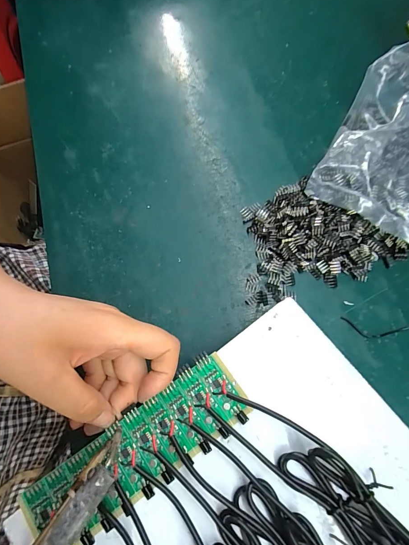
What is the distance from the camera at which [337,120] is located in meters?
0.30

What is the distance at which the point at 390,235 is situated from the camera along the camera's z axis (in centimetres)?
25.0

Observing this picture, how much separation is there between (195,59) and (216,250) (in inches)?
8.15

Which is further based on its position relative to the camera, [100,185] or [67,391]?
[100,185]

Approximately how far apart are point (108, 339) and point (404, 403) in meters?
0.21

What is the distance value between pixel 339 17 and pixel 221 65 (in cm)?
14.1

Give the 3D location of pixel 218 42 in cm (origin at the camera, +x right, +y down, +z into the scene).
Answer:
(1.3, -24.0, 32.9)

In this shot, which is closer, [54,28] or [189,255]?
[189,255]

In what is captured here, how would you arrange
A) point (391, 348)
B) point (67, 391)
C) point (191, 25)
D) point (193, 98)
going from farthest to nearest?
1. point (191, 25)
2. point (193, 98)
3. point (391, 348)
4. point (67, 391)

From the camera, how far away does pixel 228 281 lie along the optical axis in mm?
245

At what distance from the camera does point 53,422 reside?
28.5cm

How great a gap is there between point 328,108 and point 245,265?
18.3cm

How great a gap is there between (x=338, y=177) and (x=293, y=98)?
10.3 centimetres

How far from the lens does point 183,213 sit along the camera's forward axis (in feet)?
0.86

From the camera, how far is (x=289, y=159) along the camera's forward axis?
285 millimetres

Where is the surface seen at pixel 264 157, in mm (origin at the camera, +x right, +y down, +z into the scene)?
(53, -103, 284)

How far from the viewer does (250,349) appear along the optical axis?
197 millimetres

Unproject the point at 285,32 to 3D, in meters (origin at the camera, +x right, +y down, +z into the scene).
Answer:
(0.083, -0.250, 0.333)

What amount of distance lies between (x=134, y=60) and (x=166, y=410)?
1.076 ft

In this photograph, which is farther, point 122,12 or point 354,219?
point 122,12

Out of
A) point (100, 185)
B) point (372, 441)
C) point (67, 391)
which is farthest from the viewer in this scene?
point (100, 185)

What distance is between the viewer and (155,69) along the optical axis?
306 millimetres

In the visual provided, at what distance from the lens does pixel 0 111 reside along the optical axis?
0.64 metres
